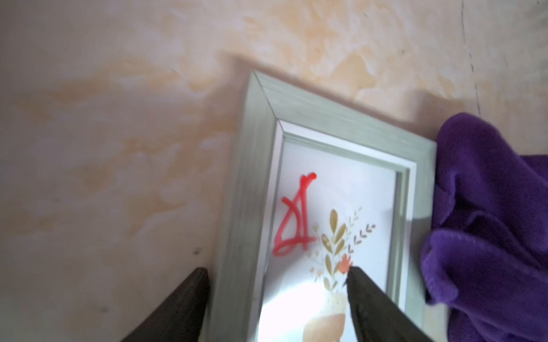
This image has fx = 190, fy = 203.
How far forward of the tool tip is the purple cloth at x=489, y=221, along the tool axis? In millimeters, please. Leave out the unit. 46
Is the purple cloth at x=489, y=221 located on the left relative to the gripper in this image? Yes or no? no
